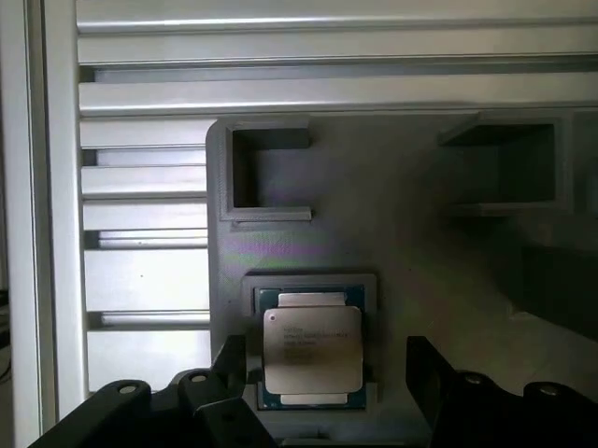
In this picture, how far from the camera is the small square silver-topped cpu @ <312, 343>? 6.0 in
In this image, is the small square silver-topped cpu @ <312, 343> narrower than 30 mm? Nope
